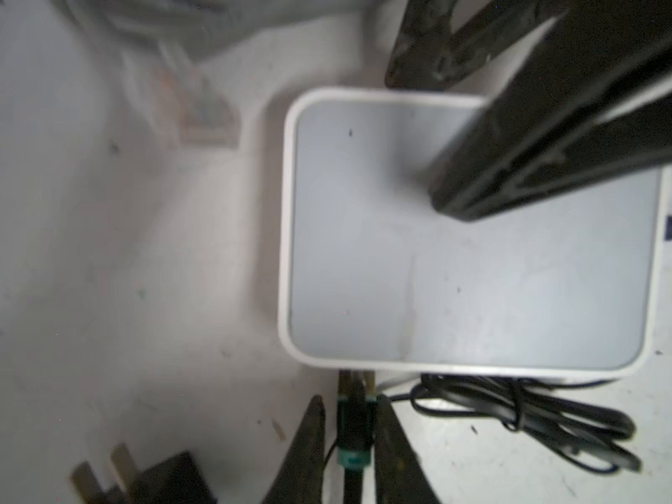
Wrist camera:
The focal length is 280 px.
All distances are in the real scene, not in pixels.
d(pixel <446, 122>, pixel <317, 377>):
3.4 inches
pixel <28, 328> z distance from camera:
4.0 inches
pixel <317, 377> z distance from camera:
4.0 inches
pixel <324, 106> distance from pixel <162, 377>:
4.0 inches
